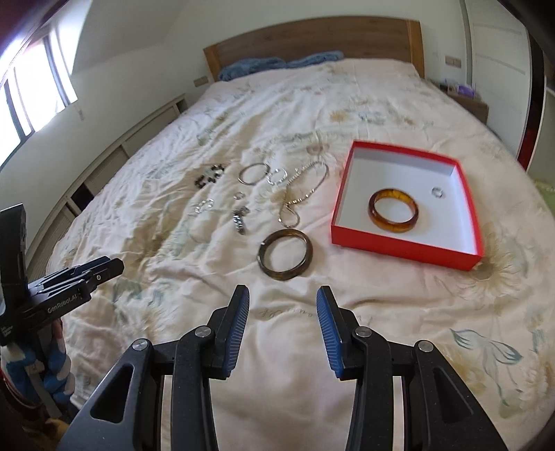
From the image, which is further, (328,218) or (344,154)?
(344,154)

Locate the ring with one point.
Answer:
(437, 191)

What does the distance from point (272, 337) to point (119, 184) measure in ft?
2.798

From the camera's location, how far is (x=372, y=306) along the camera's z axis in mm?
208

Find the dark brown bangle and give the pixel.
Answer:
(285, 252)

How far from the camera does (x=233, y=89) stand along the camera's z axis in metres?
1.183

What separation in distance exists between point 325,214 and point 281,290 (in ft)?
0.431

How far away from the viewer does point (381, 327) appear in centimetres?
19.0

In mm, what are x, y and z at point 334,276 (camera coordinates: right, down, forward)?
(62, 48, 246)

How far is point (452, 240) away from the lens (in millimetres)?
230

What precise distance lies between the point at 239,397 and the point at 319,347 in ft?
0.320

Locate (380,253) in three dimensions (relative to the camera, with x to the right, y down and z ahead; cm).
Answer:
(12.2, 2.1, 24.7)

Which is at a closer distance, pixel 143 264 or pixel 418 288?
pixel 418 288

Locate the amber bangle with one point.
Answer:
[394, 209]

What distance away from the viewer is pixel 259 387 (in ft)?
0.570

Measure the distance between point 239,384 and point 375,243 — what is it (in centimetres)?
21.9

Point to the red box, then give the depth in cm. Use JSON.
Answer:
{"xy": [401, 248], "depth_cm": 22.2}

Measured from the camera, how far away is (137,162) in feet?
2.542

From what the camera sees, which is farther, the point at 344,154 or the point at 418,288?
the point at 344,154

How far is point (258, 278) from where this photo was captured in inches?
10.72

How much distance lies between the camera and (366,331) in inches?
2.94
